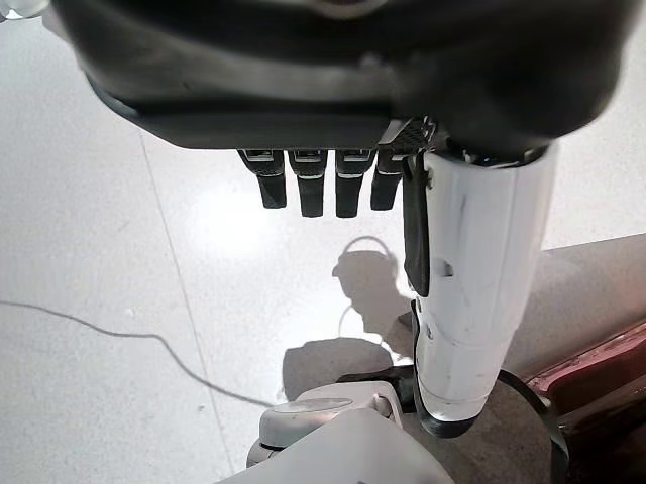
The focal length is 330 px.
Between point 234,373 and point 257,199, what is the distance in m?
0.280

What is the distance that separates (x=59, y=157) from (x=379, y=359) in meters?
0.690

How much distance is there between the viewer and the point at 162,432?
0.481m

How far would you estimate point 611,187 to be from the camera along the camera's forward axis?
1.565 feet

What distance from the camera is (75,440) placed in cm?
49.3

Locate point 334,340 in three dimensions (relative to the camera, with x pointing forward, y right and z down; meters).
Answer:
(0.486, 0.005, 0.153)

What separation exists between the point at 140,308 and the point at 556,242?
2.119 feet

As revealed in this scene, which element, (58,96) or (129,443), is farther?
(58,96)

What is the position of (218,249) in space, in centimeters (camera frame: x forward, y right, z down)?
(54.4, -18.8, 2.0)

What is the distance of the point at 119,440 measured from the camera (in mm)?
485

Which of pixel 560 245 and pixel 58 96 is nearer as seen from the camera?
pixel 560 245

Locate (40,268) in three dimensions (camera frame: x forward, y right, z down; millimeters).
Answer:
(569, -507, 54)

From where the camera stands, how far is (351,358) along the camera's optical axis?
0.476 m

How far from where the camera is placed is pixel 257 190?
1.857 ft

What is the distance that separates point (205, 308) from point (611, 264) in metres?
0.600

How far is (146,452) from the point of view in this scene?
47.6 centimetres

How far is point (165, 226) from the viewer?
0.565m

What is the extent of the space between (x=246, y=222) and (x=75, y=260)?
307 mm

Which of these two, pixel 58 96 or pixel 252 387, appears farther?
pixel 58 96

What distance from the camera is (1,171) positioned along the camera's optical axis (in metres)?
0.629

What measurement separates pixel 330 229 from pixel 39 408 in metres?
0.538
